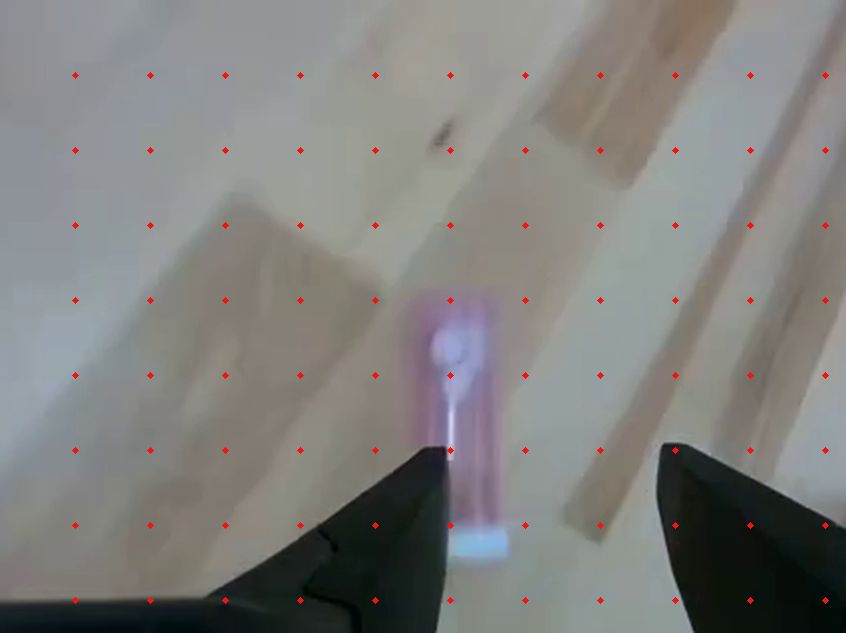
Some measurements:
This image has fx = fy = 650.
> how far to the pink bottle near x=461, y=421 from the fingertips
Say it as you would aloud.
Three inches.
